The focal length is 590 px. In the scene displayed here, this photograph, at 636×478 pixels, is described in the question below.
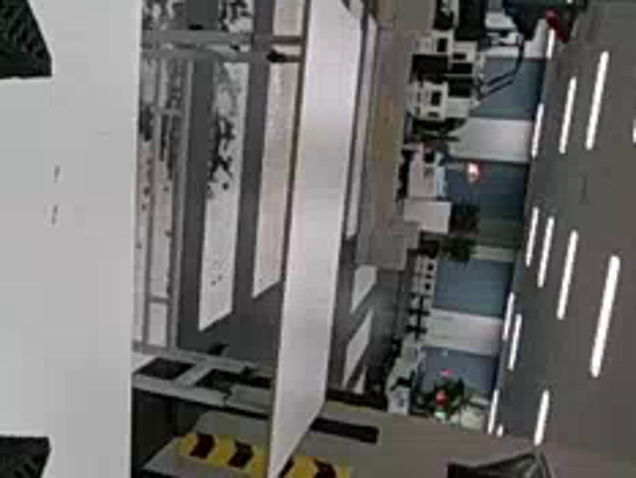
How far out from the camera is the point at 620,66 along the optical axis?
7.139 metres

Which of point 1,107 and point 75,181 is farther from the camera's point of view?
point 75,181

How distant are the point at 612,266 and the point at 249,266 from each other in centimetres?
441.4

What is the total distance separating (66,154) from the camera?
531 millimetres

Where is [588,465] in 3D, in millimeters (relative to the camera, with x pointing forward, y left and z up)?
(2921, -1301, -1100)

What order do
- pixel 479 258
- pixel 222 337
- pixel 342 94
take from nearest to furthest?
pixel 342 94
pixel 222 337
pixel 479 258

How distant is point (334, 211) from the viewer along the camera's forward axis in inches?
68.52

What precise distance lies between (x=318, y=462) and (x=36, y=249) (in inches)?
89.37

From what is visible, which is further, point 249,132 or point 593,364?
point 593,364

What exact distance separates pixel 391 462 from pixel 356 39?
1.871 metres

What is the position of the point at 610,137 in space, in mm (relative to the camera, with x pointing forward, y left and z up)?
(7109, -3349, 1161)

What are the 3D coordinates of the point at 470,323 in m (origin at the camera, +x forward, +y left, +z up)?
(13.211, -3.317, -1.868)

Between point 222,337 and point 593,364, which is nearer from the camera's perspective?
point 222,337

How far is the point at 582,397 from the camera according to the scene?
21.739ft

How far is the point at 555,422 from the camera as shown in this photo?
7644 millimetres

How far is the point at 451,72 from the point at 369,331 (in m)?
4.266

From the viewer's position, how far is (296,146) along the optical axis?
1299 mm

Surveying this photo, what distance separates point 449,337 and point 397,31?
8405mm

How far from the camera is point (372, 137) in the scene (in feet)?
22.126

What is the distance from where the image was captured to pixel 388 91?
268.91 inches

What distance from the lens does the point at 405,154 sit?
30.053 ft

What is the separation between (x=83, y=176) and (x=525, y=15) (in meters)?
6.529

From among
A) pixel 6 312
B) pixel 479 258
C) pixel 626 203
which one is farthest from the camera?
pixel 479 258
